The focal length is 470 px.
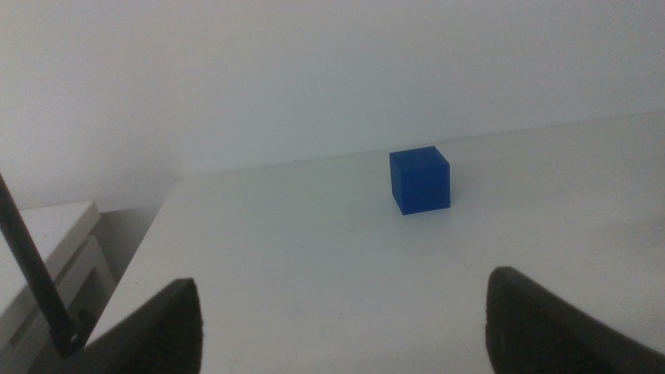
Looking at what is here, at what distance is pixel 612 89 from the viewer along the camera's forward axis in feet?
2.063

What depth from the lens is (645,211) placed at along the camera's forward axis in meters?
0.439

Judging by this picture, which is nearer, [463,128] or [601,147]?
[601,147]

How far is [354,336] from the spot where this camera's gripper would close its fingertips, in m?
0.248

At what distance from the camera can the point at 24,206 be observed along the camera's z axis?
675 mm

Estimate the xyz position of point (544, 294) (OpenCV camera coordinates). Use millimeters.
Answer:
(44, 22, 99)

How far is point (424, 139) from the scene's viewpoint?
2.138 feet

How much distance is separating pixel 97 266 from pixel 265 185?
10.10 inches

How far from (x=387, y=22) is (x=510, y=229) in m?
0.296

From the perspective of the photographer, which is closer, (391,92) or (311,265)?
(311,265)

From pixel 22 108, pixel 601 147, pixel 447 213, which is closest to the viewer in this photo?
pixel 447 213

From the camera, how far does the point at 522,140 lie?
62.1 centimetres

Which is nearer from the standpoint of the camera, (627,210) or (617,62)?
(627,210)

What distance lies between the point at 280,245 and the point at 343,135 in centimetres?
22.2

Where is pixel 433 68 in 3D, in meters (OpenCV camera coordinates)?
(0.124, -0.157, 0.608)

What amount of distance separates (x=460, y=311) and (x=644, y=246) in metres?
0.172

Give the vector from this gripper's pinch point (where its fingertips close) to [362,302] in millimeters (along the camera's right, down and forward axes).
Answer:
(16, 64, 265)

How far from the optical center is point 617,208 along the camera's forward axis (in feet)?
1.480

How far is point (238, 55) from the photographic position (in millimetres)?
591

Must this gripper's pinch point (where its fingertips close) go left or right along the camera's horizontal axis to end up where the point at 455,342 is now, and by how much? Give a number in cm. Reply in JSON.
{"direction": "right", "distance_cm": 8.0}

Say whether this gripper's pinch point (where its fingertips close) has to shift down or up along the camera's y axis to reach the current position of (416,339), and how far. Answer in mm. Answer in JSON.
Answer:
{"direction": "down", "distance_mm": 80}

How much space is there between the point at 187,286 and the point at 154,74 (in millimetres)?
553

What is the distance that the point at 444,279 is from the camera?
39.4 centimetres

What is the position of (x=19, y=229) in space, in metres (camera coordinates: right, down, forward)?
(-0.290, 0.036, 0.430)

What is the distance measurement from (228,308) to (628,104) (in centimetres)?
58.2

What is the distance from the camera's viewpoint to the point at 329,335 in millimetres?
357

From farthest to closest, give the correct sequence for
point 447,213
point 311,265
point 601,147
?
1. point 601,147
2. point 447,213
3. point 311,265
